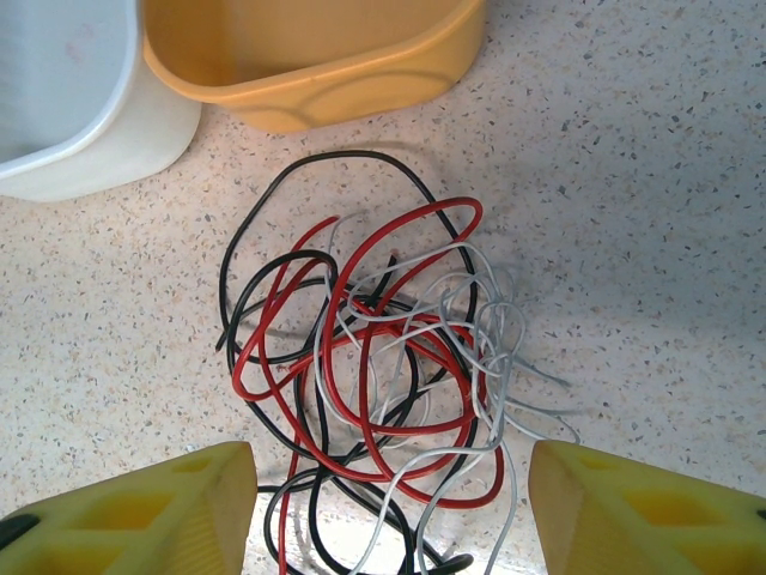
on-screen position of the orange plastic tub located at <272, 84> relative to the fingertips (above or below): above
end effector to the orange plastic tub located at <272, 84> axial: 5 in
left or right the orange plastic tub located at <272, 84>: left
